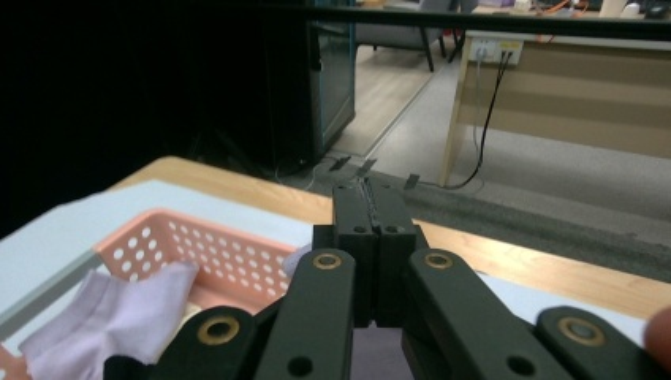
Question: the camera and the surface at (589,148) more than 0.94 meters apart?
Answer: yes

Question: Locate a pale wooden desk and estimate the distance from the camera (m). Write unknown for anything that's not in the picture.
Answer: (568,86), 1.167 meters

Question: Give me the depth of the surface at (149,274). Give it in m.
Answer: 0.332 meters

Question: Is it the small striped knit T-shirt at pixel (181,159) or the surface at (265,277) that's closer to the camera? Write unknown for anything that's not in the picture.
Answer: unknown

